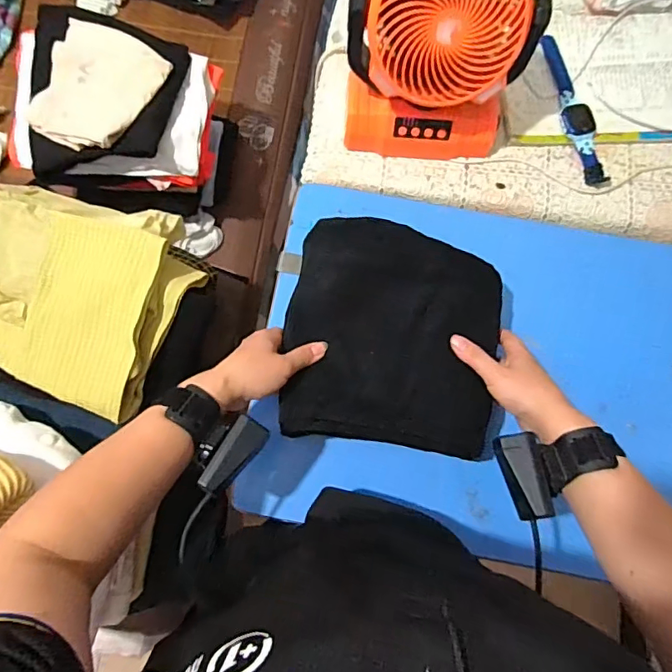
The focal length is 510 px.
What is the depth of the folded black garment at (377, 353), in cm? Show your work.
Edges: (390, 221), (390, 444)
Real size: about 22.4 cm
Apparent size = 444 - 221 = 223 px
Distance = focal length * real size / apparent size = 510 * 22.4 / 223 = 51.2 cm
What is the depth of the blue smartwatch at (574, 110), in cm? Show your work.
Edges: (547, 34), (599, 188)
Real size: about 21.4 cm
Apparent size = sqrt((599 - 547)^2 + (188 - 34)^2) = 163 px
Distance = focal length * real size / apparent size = 510 * 21.4 / 163 = 67.0 cm
